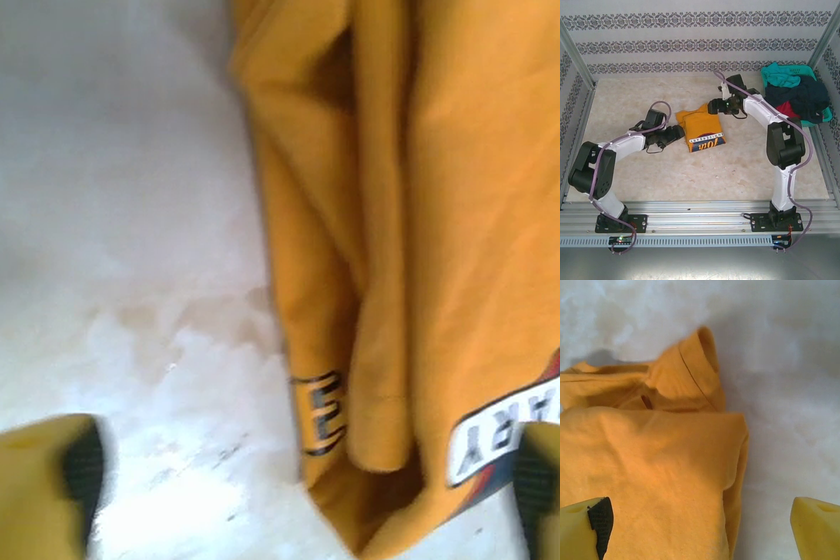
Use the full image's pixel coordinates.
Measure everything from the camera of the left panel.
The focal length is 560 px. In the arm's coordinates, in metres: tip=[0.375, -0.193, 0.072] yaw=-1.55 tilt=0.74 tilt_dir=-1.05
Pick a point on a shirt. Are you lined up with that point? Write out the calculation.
Shirt: pixel (499, 180)
Spot straight below the gripper: (159, 355)
Gap right in the picture ≈ 0.068 m
Gap up in the picture ≈ 0.044 m
Picture right, in the arm's axes = (cos(yaw), sin(yaw)) = (cos(-1.55), sin(-1.55)) = (0.021, -1.000)
Picture up, in the arm's axes = (-sin(yaw), cos(yaw)) = (1.000, 0.021)
Move = gap right × picture right + gap up × picture up = 0.068 × (0.021, -1.000) + 0.044 × (1.000, 0.021) = (0.045, -0.067) m
Target = tip + move = (0.375, -0.193) + (0.045, -0.067) = (0.420, -0.260) m
Distance to move = √(0.045² + (-0.067)²) = 0.081 m
Lined up (within 0.02 m)? 0.081 ≥ 0.02, so no
